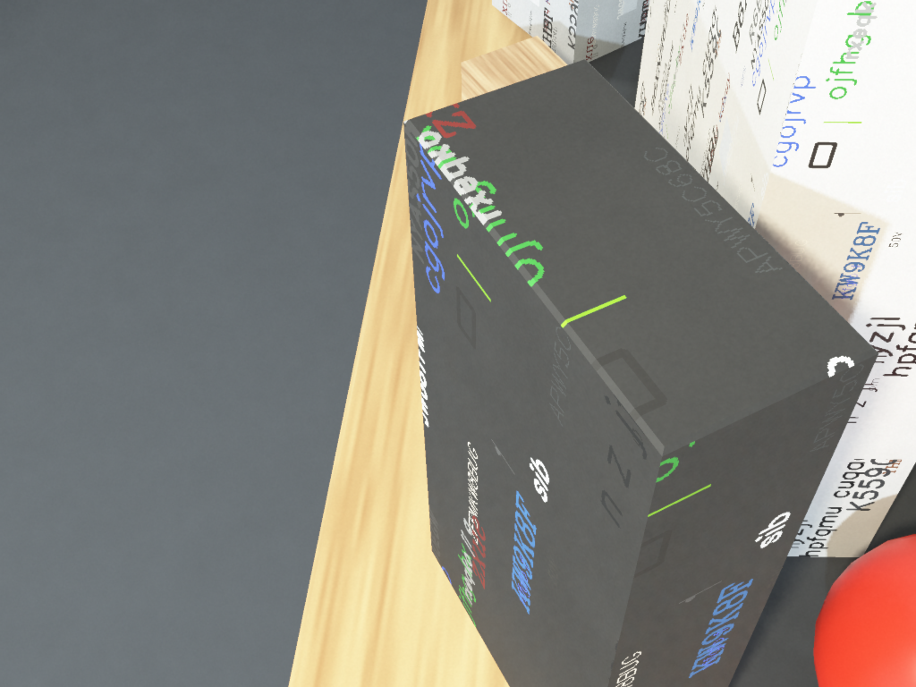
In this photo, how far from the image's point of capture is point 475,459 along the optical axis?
0.770 ft

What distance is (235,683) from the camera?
121.5cm

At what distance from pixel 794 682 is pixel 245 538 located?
110.9cm

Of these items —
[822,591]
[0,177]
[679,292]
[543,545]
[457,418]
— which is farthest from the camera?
[0,177]

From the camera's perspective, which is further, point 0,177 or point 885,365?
point 0,177

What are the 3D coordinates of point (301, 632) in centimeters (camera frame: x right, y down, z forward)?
(-4.3, 8.0, 30.1)

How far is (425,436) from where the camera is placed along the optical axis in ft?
0.881

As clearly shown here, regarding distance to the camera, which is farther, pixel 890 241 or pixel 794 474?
pixel 890 241

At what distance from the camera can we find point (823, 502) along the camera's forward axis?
0.947 ft

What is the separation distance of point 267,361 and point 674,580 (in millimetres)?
1354

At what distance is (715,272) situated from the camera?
0.553 feet

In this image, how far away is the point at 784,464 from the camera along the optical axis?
0.172m

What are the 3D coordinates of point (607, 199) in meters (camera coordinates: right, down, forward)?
(0.025, -0.024, 0.179)

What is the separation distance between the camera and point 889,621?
246 millimetres

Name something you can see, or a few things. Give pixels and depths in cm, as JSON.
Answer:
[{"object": "box", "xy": [609, 388], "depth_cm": 15.6}]

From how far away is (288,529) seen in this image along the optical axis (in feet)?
4.391

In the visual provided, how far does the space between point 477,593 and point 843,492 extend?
3.90 inches

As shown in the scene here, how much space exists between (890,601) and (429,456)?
11.2cm
